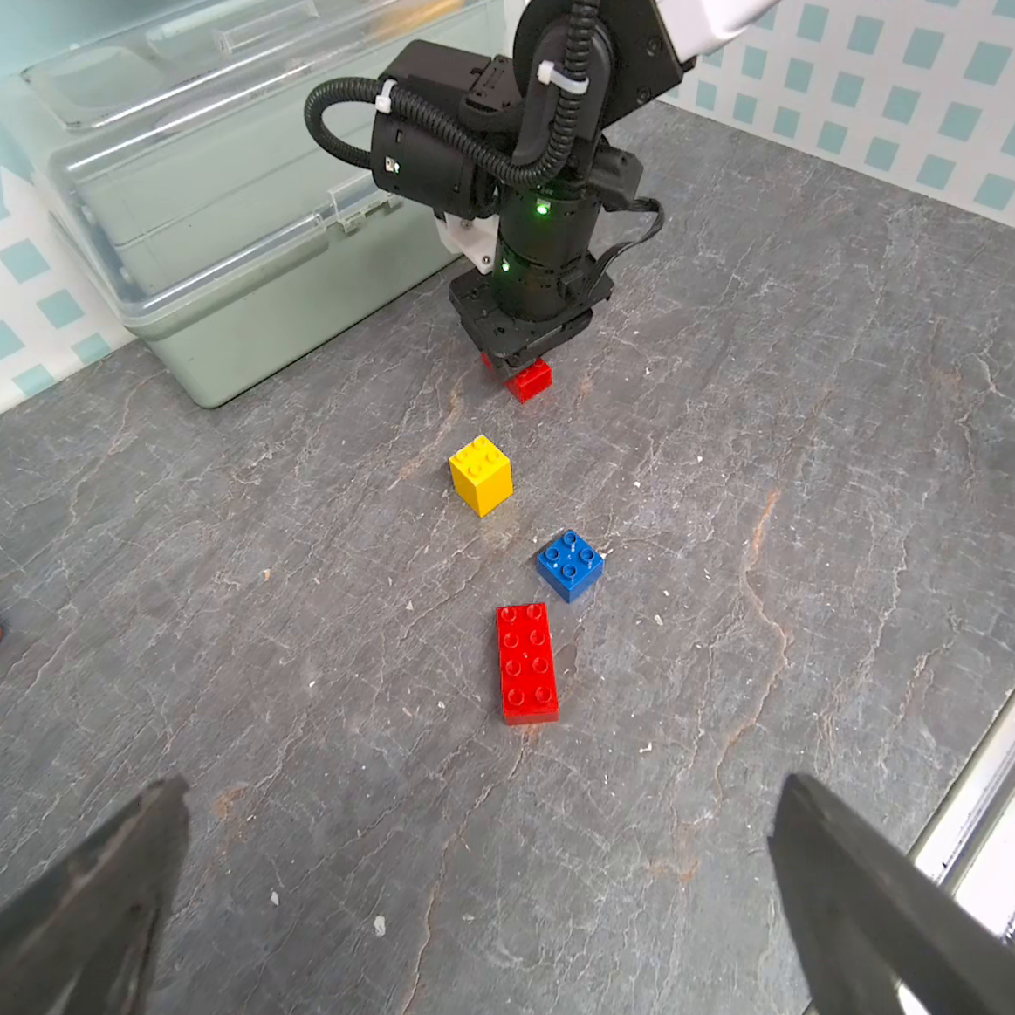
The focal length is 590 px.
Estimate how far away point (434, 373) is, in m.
0.518
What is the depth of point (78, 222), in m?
0.391
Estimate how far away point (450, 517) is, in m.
0.432
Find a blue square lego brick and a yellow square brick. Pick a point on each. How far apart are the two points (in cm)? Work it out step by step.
Blue square lego brick: pixel (571, 564), depth ≈ 38.1 cm
Yellow square brick: pixel (483, 481), depth ≈ 41.0 cm
Difference in the image plane ≈ 7.6 cm
Depth difference = 41.0 - 38.1 = 2.9 cm
Distance = sqrt(difference in the image plane^2 + depth difference^2) = sqrt(7.6^2 + 2.9^2) = 8.1 cm
